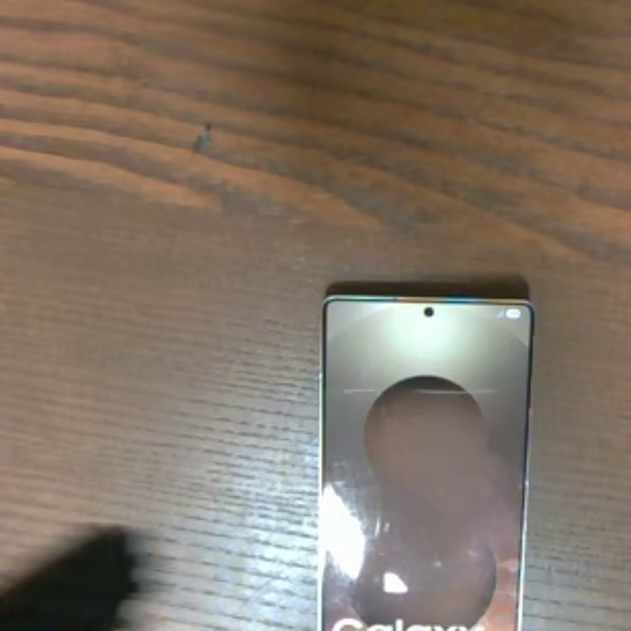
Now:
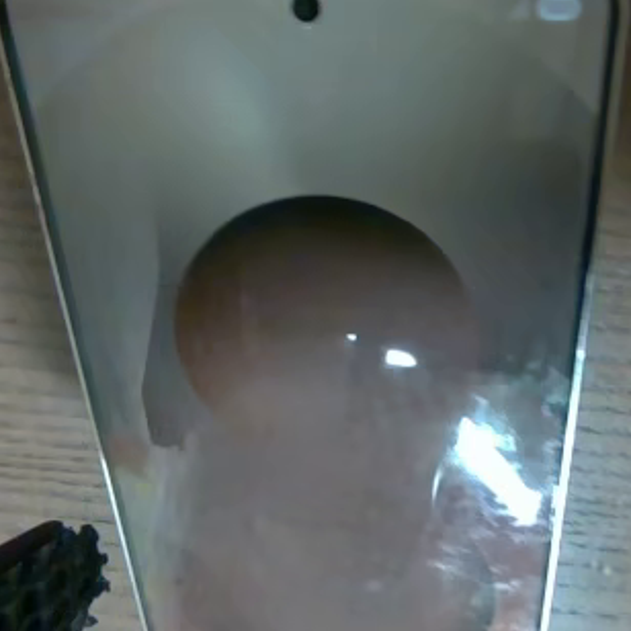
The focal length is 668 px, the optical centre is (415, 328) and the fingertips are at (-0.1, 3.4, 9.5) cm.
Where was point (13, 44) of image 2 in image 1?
[325, 322]
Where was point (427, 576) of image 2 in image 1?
[463, 559]
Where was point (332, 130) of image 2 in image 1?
[434, 352]
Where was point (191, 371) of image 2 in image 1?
[368, 450]
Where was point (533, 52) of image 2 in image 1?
[505, 328]
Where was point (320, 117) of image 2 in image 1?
[430, 348]
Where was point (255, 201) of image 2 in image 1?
[402, 377]
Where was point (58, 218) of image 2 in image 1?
[326, 385]
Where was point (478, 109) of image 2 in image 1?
[486, 347]
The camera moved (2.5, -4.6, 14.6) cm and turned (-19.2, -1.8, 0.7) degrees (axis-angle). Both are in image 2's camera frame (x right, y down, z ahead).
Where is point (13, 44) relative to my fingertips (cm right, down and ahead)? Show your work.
Same point in image 1: (325, 322)
Lens distortion: small
Corrected for the turn = (325, 322) rotated by (19.2, 1.8, -0.7) degrees = (340, 90)
Disparity in x = 340 - 13 = 327 px
Pixels from centre = 340 - 415 = -75 px
Depth = (focal length * move right - pixels from centre * move ahead) / disparity = (668 * 2.5 - (-75) * 14.6) / 327 = (1670 - (-1095)) / 327 = 2765 / 327 = 8.5 cm
Right of the camera = (x - centre x) * depth / focal length = (13 - 415) * 8.5 / 668 = -5.1 cm
Down from the camera = (y - centre y) * depth / focal length = (44 - 328) * 8.5 / 668 = -3.6 cm
From the fingertips = (right, down, depth) - fingertips = (-5.1, -3.6, 8.5) - (-0.1, 3.4, 9.5) = (-5.0, -7.0, -1.0) cm
Is that point where the fingertips would close? no
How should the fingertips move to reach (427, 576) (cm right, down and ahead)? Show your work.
Same point in image 1: (463, 559)
Lens distortion: small
Corrected for the turn = (463, 559) rotated by (19.2, 1.8, -0.7) degrees = (482, 326)
Disparity in y = 326 - 576 = -250 px
Pixels from centre = 326 - 328 = -2 px
Depth = (focal length * move down - pixels from centre * move ahead) / disparity = (668 * (-4.6) - (-2) * 14.6) / (-250) = (-3072.8 - (-29.2)) / (-250) = -3043.6 / (-250) = 12.2 cm
Right of the camera = (x - centre x) * depth / focal length = (427 - 415) * 12.2 / 668 = 0.2 cm
Down from the camera = (y - centre y) * depth / focal length = (576 - 328) * 12.2 / 668 = 4.5 cm
From the fingertips = (right, down, depth) - fingertips = (0.2, 4.5, 12.2) - (-0.1, 3.4, 9.5) = (0.3, 1.1, 2.7) cm
Is that point where the fingertips would close? no
